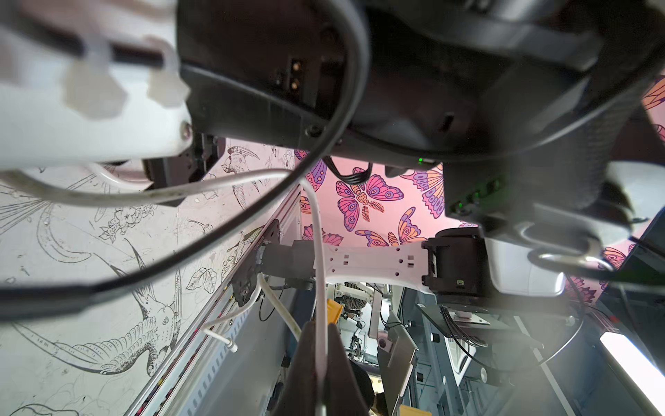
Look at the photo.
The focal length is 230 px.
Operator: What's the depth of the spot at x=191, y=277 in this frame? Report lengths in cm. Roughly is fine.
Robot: about 30cm
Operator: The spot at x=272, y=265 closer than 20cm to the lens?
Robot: no
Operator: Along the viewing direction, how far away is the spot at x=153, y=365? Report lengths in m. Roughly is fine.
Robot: about 0.26m
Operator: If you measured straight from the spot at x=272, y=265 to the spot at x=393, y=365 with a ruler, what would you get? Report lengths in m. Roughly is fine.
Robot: about 0.55m
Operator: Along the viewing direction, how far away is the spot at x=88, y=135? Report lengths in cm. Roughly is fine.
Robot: about 5cm
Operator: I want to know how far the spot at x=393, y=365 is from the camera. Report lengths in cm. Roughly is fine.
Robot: about 73cm
